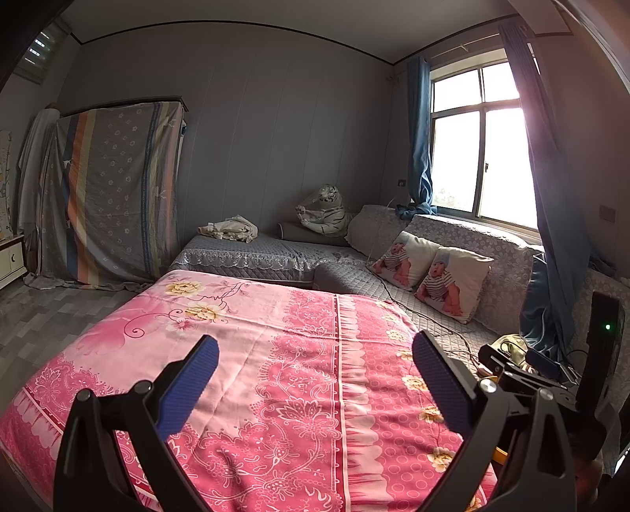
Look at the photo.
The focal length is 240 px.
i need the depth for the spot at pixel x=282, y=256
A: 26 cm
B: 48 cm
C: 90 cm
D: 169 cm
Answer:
D
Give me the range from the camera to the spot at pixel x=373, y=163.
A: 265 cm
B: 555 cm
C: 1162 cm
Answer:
A
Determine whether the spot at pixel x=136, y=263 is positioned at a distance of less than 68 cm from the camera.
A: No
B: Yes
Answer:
A
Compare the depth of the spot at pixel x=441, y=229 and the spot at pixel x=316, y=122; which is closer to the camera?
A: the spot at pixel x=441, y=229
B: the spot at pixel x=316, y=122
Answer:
A
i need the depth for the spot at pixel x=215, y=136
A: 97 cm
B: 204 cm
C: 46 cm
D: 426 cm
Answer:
B
